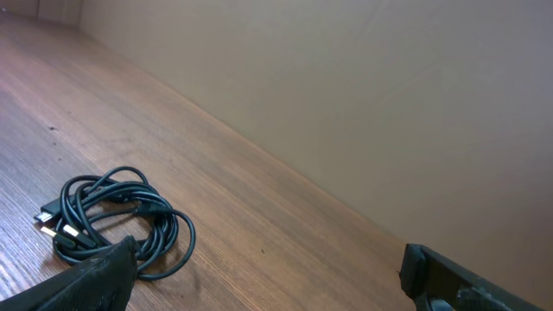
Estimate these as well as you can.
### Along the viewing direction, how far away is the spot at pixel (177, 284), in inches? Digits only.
11.3

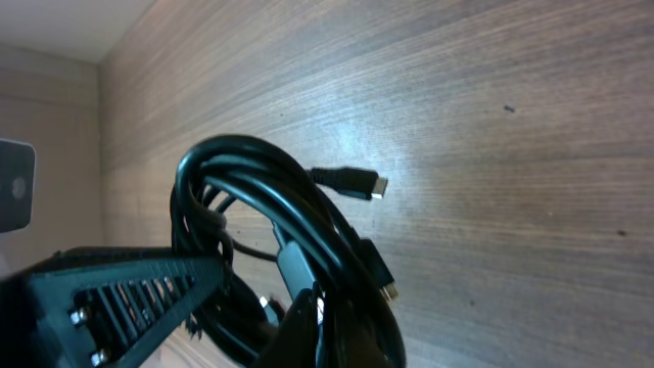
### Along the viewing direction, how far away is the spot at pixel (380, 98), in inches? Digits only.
10.7

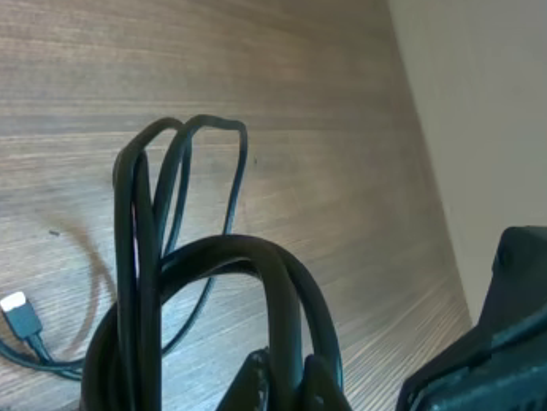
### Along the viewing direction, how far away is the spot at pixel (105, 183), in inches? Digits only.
14.7

